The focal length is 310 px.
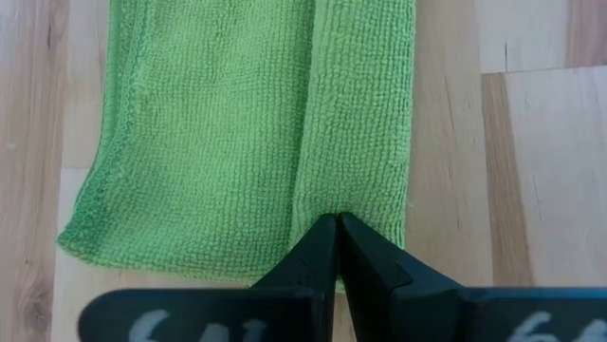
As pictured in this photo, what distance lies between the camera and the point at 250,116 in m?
0.116

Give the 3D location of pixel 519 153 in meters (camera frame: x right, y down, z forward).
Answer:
(0.073, -0.007, 0.104)

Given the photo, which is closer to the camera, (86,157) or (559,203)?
(559,203)

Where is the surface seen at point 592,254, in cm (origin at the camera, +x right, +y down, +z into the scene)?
(9.3, 2.6, 9.9)

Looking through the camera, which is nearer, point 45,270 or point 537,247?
point 537,247

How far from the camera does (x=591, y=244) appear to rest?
99 millimetres

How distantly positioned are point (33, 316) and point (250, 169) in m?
0.114

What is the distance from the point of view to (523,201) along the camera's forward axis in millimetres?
103

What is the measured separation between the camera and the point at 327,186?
0.106 m

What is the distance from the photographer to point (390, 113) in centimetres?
10.4

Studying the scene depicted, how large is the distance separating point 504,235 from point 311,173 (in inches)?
2.71

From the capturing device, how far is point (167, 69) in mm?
123

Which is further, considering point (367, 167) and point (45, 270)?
point (45, 270)

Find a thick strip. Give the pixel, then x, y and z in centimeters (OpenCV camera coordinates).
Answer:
(358, 133), at (1.8, -1.4, 10.5)

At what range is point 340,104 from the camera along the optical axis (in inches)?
4.17

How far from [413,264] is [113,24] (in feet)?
0.476

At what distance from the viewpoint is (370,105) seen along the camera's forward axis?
10.5 cm

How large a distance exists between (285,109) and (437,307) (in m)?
0.089
